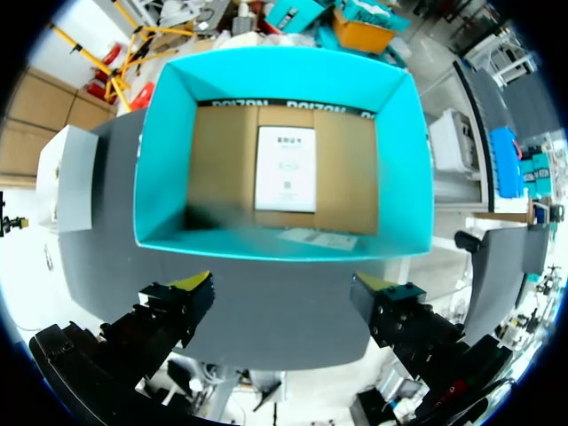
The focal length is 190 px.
pixel (x=248, y=169) → the white sheet at (x=286, y=169) length = 0.072 meters.
the white sheet at (x=286, y=169) camera distance = 0.347 meters.
pixel (x=366, y=140) distance from viewpoint = 0.346 meters.
pixel (x=256, y=351) depth value = 0.352 meters.
depth to pixel (x=420, y=253) = 0.193 meters.
range to pixel (x=261, y=193) = 0.347 meters.
proximity winner pixel (x=232, y=238) vs pixel (x=324, y=339) = Pixel (x=232, y=238).
pixel (x=248, y=169) distance from viewpoint = 0.347 meters.
